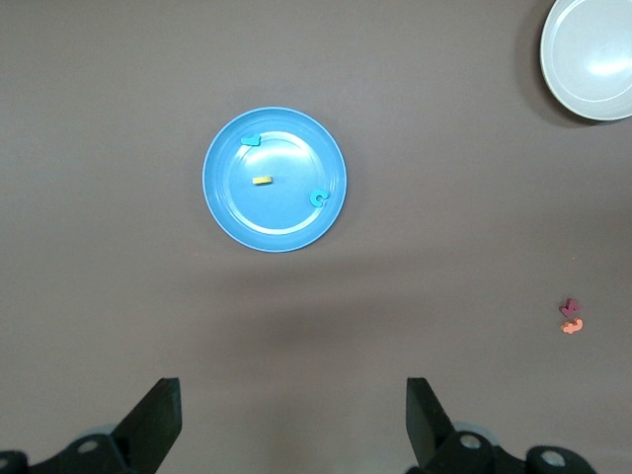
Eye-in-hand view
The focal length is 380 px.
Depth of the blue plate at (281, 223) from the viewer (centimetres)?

Roughly 54.9 cm.

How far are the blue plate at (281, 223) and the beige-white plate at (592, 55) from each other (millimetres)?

494 mm

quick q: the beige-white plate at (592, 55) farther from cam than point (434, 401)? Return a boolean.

true

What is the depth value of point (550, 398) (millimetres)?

Looks like 614 mm.

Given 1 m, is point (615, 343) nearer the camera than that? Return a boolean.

true

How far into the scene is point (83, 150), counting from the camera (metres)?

0.532 m.

